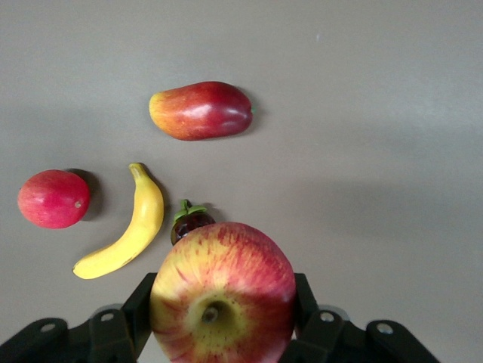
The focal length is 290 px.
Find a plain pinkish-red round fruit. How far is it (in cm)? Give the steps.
Position in the image: (54, 198)
Opposite edges: (53, 169), (53, 228)
Size in the image = 228 - 169 = 59 px
Real size ≈ 7.5 cm
Depth = focal length · real size / size in the image = 290 · 7.5 / 59 = 36.9 cm
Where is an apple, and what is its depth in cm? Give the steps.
Position in the image: (222, 300)
Opposite edges: (151, 292), (295, 292)
Size in the image = 295 - 151 = 144 px
Real size ≈ 6.4 cm
Depth = focal length · real size / size in the image = 290 · 6.4 / 144 = 12.9 cm
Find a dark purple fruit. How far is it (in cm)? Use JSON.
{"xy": [192, 217], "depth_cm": 36.4}
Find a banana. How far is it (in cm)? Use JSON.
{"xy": [113, 256], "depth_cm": 39.6}
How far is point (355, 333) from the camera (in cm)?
11.0
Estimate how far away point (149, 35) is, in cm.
35.7
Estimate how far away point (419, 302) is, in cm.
40.1
